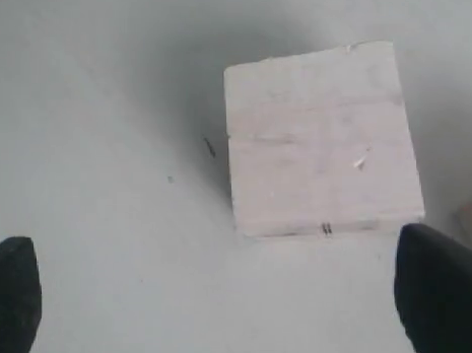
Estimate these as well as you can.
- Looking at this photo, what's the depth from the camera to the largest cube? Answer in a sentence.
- The distance between the camera and the largest cube comes out to 22.1 centimetres.
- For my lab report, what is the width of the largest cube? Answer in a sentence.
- From the image, the width of the largest cube is estimated at 7.8 centimetres.
